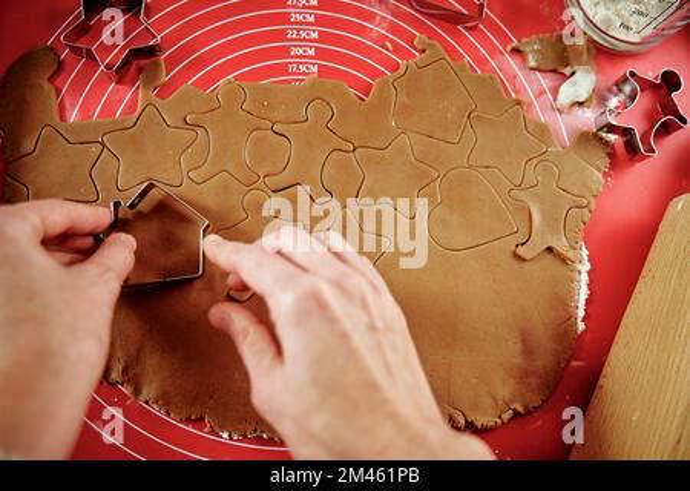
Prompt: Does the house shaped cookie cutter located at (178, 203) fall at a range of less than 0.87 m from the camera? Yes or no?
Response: Yes.

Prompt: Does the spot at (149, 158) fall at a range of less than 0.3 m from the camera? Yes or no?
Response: No.

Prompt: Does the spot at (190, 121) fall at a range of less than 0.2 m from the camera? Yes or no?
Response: No.

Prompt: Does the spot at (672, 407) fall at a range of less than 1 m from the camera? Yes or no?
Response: Yes.

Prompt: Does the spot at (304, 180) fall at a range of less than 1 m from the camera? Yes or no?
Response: Yes.

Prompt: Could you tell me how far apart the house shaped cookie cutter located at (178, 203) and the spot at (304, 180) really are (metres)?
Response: 0.079 m.

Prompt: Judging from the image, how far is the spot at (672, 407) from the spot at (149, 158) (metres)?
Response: 0.337 m.

